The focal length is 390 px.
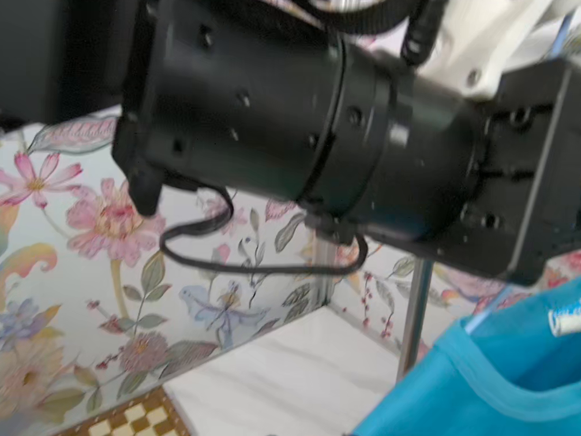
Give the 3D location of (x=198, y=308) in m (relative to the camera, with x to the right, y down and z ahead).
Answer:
(-0.187, 0.174, 0.796)

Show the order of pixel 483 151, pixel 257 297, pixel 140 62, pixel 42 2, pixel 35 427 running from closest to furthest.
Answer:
pixel 42 2, pixel 140 62, pixel 483 151, pixel 35 427, pixel 257 297

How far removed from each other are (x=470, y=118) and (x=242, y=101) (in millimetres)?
78

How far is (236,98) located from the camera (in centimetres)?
10.4

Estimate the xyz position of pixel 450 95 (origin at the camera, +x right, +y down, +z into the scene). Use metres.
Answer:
(0.054, -0.038, 0.130)

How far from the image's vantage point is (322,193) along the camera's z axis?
0.122m

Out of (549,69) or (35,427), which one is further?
(35,427)

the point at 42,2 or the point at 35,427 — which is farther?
the point at 35,427

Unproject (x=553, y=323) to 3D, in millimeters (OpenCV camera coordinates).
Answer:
(146, 55, 205)

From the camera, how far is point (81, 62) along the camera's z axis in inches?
3.65

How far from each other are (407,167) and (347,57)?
0.036m

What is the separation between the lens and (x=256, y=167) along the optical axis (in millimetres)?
115

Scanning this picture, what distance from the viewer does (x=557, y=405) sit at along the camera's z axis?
0.182m

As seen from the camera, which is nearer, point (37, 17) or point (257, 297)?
point (37, 17)

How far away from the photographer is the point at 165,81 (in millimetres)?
99

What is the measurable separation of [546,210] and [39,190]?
0.633m

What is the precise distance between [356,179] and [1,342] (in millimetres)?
683

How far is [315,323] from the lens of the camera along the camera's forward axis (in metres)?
0.889

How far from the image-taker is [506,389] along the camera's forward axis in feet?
0.567

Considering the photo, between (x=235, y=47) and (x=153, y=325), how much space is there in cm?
72.7

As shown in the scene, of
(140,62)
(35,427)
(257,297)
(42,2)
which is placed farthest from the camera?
(257,297)

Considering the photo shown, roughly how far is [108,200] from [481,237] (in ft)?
2.032

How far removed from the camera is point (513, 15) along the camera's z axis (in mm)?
142
